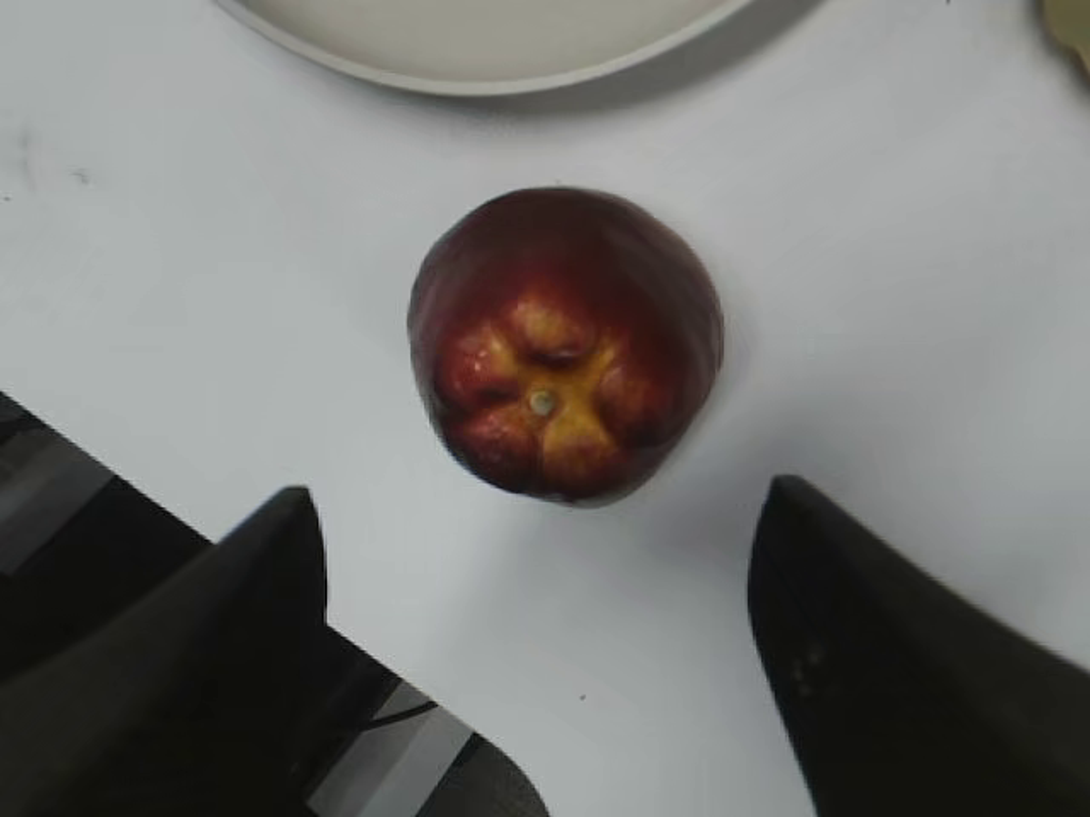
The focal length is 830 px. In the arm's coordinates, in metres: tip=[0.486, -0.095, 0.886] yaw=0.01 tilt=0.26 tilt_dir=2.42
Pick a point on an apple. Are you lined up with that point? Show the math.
Apple: pixel (566, 315)
Spot straight below the gripper: (573, 468)
Gap right in the picture ≈ -0.002 m
Gap up in the picture ≈ 0.028 m
Picture right, in the arm's axes = (cos(yaw), sin(yaw)) = (cos(0.01), sin(0.01)) = (1.000, 0.010)
Picture up, in the arm's axes = (-sin(yaw), cos(yaw)) = (-0.010, 1.000)
Move = gap right × picture right + gap up × picture up = -0.002 × (1.000, 0.010) + 0.028 × (-0.010, 1.000) = (-0.002, 0.028) m
New position = tip + move = (0.486, -0.095) + (-0.002, 0.028) = (0.484, -0.067) m
Distance to move = √((-0.002)² + 0.028²) = 0.028 m
Lined up (within 0.02 m)? 0.028 ≥ 0.02, so no
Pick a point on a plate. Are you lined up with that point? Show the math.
Plate: pixel (433, 46)
Spot straight below the gripper: (573, 468)
Gap right in the picture ≈ -0.044 m
Gap up in the picture ≈ 0.081 m
Picture right, in the arm's axes = (cos(yaw), sin(yaw)) = (cos(0.01), sin(0.01)) = (1.000, 0.010)
Picture up, in the arm's axes = (-sin(yaw), cos(yaw)) = (-0.010, 1.000)
Move = gap right × picture right + gap up × picture up = -0.044 × (1.000, 0.010) + 0.081 × (-0.010, 1.000) = (-0.045, 0.081) m
New position = tip + move = (0.486, -0.095) + (-0.045, 0.081) = (0.441, -0.014) m
Distance to move = √((-0.045)² + 0.081²) = 0.093 m
Lined up (within 0.02 m)? 0.093 ≥ 0.02, so no
